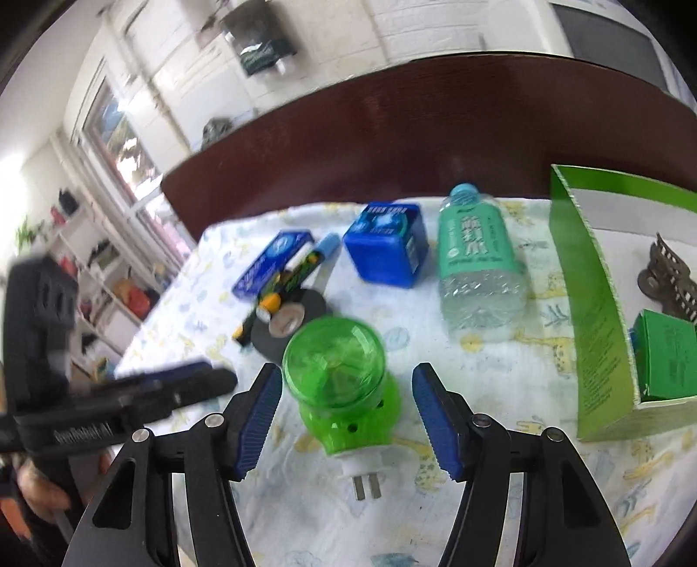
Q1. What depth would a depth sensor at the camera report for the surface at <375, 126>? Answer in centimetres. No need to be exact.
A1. about 22 cm

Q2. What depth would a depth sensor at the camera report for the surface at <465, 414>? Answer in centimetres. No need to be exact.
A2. about 8 cm

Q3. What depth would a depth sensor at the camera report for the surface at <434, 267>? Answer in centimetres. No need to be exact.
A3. about 23 cm

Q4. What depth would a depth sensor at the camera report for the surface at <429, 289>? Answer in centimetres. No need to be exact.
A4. about 22 cm

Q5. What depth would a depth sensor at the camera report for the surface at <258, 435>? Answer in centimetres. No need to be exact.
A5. about 8 cm

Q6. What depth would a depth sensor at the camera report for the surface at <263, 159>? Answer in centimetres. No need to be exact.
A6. about 30 cm

